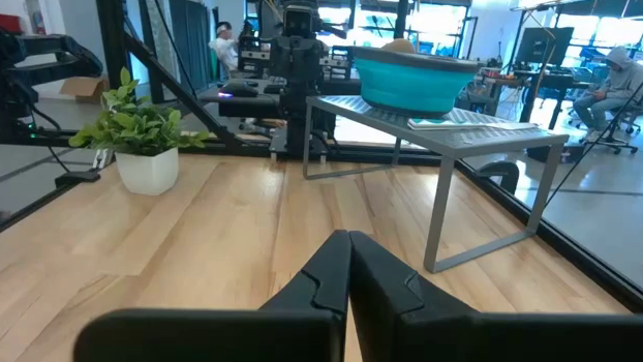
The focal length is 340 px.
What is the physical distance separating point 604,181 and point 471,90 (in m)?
2.02

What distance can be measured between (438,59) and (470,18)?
4.46 m

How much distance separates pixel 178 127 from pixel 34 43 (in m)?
0.52

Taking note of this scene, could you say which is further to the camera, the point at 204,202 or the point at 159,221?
the point at 204,202

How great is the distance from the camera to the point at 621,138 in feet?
14.14

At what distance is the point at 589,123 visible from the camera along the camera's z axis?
4051 millimetres

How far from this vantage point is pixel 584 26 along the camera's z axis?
411.1 cm

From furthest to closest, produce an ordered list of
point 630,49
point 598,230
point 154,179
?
1. point 630,49
2. point 598,230
3. point 154,179

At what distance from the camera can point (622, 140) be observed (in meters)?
4.32

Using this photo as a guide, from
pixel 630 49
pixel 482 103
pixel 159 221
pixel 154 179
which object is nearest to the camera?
pixel 159 221

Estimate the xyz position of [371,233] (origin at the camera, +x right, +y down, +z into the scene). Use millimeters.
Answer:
(70, 73, 469)

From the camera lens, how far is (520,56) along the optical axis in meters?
3.98

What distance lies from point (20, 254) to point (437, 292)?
1.549 feet

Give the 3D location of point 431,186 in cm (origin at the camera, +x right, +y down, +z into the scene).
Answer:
(21.3, 1.1, 65.1)

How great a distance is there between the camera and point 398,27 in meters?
1.45

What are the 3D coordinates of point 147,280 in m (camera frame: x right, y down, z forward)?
(-0.180, 0.103, 0.345)

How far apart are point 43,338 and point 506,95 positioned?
5168 mm

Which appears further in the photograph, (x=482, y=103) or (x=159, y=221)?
(x=482, y=103)

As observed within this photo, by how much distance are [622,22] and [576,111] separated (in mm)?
1028

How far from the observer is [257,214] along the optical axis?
1.620 feet

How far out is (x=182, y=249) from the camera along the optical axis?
1.315 ft

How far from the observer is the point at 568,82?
3852 millimetres

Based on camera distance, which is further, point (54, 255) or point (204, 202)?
point (204, 202)
